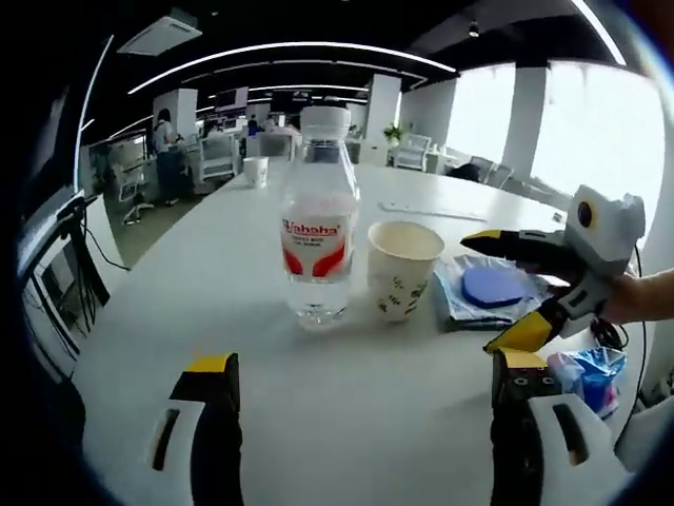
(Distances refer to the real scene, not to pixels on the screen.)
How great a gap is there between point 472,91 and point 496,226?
4148 millimetres

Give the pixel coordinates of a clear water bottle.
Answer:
(316, 242)

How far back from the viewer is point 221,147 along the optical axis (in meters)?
2.06

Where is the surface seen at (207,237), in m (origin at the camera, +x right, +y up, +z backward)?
(-0.252, 0.037, -0.309)

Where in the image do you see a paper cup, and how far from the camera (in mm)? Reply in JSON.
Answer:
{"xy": [402, 269], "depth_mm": 169}

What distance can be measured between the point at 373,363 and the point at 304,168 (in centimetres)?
15.6

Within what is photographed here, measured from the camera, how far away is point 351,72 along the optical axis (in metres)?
4.14

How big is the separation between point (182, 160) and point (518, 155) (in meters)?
4.67

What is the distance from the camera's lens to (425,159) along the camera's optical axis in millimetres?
3074

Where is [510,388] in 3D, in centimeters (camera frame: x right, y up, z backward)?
(6.0, -5.1, -6.2)

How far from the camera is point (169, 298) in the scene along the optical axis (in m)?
0.19

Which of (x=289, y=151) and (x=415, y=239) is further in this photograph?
(x=289, y=151)

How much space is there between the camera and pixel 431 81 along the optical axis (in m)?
3.92

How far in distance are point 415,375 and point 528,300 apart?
213mm

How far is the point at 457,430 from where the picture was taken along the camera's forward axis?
11.9cm

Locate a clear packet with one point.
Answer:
[460,308]

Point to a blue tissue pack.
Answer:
[590,374]

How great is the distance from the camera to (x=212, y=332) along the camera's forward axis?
16.9 cm

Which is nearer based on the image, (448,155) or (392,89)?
(448,155)

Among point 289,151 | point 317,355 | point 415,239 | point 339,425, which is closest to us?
point 339,425

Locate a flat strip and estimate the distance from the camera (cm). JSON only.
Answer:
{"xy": [421, 211], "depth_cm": 49.9}

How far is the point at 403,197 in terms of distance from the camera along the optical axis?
1.895ft
